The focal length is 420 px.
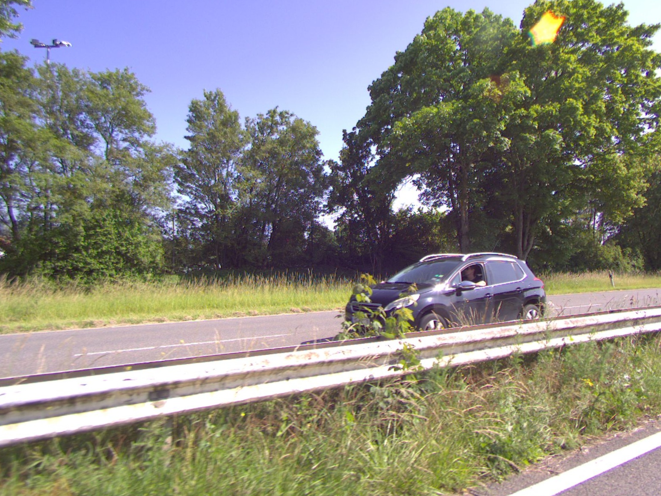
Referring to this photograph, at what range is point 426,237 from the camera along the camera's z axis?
125 feet

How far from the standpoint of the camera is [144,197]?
22.2 meters

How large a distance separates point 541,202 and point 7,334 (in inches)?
1140

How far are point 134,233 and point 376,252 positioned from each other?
18.7 meters

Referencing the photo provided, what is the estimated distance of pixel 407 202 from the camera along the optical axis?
125 ft

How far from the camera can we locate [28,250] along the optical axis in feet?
67.7

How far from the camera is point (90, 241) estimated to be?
847 inches

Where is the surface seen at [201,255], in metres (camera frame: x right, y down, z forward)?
(-8.84, 0.50, 28.72)

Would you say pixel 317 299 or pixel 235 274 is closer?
pixel 317 299

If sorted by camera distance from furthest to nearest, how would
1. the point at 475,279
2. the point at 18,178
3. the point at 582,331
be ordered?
the point at 18,178
the point at 475,279
the point at 582,331

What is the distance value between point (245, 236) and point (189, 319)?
15.8 metres

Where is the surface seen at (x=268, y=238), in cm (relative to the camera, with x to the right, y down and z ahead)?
(-445, -68, 3015)

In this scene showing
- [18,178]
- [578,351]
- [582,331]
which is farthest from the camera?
[18,178]

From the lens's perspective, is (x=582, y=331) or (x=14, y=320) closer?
(x=582, y=331)

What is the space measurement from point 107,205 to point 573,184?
97.6 ft

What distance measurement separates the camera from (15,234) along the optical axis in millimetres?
22280

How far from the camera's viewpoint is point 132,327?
10155 millimetres

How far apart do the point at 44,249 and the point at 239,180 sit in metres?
10.6

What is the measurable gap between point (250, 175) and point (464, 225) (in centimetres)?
1479

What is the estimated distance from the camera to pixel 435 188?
33.5 meters

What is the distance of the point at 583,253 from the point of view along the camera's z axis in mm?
48118

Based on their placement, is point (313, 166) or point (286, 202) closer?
point (286, 202)

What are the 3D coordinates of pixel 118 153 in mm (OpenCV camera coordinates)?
(-11912, -5104, 23596)
